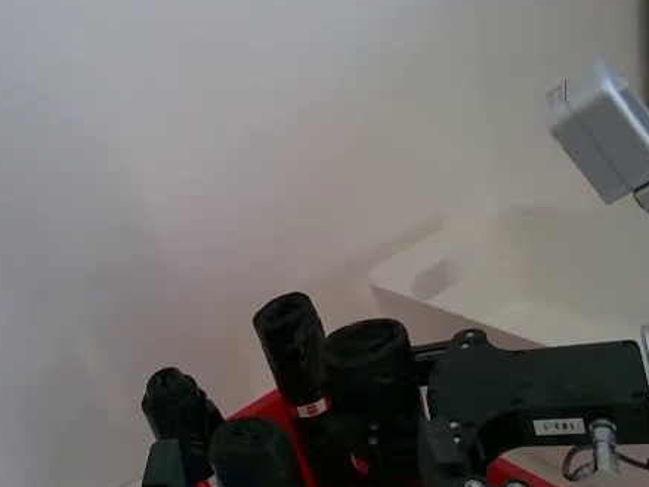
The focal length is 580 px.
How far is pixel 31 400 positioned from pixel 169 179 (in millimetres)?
220

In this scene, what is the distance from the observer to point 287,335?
1.278 ft

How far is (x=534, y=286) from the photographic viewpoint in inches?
24.54

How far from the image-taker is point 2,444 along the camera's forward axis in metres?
0.458

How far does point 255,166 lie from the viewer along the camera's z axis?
21.45 inches

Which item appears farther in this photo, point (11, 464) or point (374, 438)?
point (11, 464)

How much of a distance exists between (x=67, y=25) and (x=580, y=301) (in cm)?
52.0

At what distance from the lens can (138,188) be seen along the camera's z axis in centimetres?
48.8

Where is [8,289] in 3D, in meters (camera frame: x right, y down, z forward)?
(-0.252, 0.036, 0.443)

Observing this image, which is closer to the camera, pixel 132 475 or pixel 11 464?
pixel 11 464

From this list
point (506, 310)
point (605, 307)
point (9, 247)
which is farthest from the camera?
point (506, 310)

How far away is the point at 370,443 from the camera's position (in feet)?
0.993

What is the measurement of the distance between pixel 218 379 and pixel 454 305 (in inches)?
9.94

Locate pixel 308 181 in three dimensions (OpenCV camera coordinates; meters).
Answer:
(-0.017, -0.061, 0.579)

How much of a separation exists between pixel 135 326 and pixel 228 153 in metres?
0.177

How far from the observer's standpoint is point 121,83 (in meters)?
0.467

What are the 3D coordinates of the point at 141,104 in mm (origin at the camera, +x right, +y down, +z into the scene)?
(-153, -116, 479)

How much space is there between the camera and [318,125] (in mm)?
575

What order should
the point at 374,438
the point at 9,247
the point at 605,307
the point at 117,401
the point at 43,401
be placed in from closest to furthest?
the point at 374,438, the point at 9,247, the point at 43,401, the point at 117,401, the point at 605,307

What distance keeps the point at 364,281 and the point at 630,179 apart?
1.376ft

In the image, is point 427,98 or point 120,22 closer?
point 120,22

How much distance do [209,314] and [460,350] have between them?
296mm

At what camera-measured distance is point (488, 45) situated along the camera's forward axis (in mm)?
677
